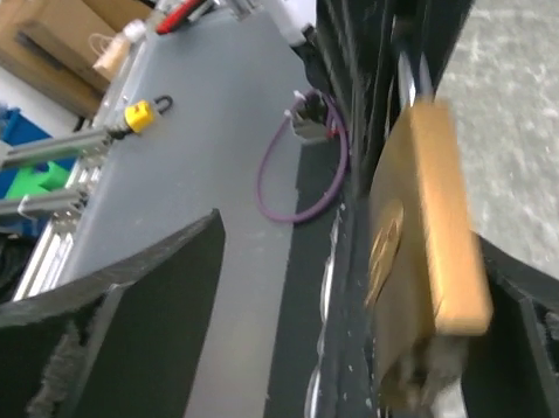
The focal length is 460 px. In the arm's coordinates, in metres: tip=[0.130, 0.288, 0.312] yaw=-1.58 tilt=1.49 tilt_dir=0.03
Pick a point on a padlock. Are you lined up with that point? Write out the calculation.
Padlock: at (427, 295)
Where the gripper would land if it went straight down: (479, 383)
Error right in the picture ≈ 0.040 m (measured parallel to the ground, though from here the point appears left of the landing spot)
Error up in the picture ≈ -0.043 m (measured parallel to the ground, though from here the point appears above the landing spot)
Picture right, in the arm's axes = (cos(yaw), sin(yaw)) = (cos(-1.58), sin(-1.58)) = (-0.009, -1.000)
Picture up, in the arm's axes = (-sin(yaw), cos(yaw)) = (1.000, -0.009)
Move = error right · picture right + error up · picture up = 0.040 · (-0.009, -1.000) + (-0.043) · (1.000, -0.009) = (-0.043, -0.040) m
Goal = tip + move = (0.130, 0.288) + (-0.043, -0.040) = (0.087, 0.248) m
Distance to move = √((-0.043)² + (-0.040)²) = 0.059 m
Lined up (within 0.02 m)? 0.059 ≥ 0.02, so no
